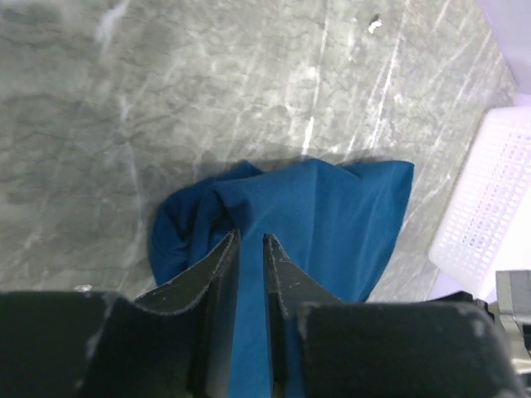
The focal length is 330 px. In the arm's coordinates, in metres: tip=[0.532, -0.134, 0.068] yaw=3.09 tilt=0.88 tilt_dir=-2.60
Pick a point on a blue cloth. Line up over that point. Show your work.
Blue cloth: pixel (334, 215)
Going straight down, the gripper lands at: (212, 217)
Error right in the picture: about 0.114 m
Error up in the picture: about -0.040 m
Picture right, in the arm's axes = (cos(yaw), sin(yaw)) = (cos(3.09), sin(3.09)) = (-0.999, 0.052)
Picture up, in the arm's axes = (-sin(yaw), cos(yaw)) = (-0.052, -0.999)
Move = error right * picture right + error up * picture up = 0.114 * (-0.999, 0.052) + (-0.040) * (-0.052, -0.999) = (-0.112, 0.046) m
Goal = tip + move = (0.532, -0.134) + (-0.112, 0.046) = (0.420, -0.088) m
Length of the move = sqrt((-0.112)^2 + 0.046^2) = 0.121 m
Lined up to begin with (within 0.02 m)? 0.121 >= 0.02, so no
